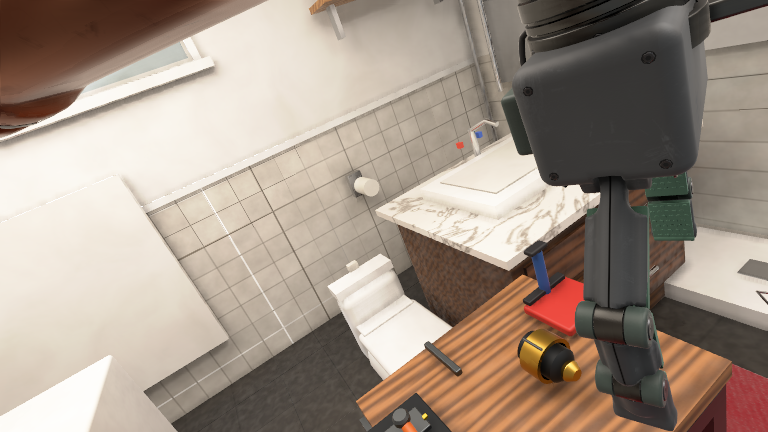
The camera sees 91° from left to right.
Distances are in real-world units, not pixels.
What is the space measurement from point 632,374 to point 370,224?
2.561 metres

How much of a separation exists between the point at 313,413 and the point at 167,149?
162.7cm

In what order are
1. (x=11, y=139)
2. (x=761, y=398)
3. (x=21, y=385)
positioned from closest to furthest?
(x=761, y=398) < (x=11, y=139) < (x=21, y=385)

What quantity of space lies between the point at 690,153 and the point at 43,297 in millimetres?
2501

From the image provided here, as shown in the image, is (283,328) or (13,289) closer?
(13,289)

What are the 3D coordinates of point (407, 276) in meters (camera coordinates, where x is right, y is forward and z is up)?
(0.178, 2.845, -0.459)

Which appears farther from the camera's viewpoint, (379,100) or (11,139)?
(379,100)

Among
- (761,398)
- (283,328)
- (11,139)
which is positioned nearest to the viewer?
(761,398)

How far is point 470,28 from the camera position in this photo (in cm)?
271.2

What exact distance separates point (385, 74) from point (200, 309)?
6.208 feet

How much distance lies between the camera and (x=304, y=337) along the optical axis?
262.5 centimetres

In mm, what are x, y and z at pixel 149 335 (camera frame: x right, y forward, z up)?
(-1309, 2092, -667)

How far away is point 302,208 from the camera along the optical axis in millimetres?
2457

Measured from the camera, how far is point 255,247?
7.751 feet

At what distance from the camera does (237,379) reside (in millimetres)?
2471

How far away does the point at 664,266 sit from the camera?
69.53 inches

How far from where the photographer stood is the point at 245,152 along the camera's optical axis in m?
2.229

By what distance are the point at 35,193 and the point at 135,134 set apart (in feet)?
1.718

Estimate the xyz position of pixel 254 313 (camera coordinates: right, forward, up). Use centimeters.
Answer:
(-84.3, 244.0, -63.5)

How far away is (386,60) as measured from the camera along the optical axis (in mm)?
2534

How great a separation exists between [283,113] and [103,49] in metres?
2.305

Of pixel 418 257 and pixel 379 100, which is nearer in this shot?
pixel 418 257

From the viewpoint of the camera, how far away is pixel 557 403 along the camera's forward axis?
74.8cm
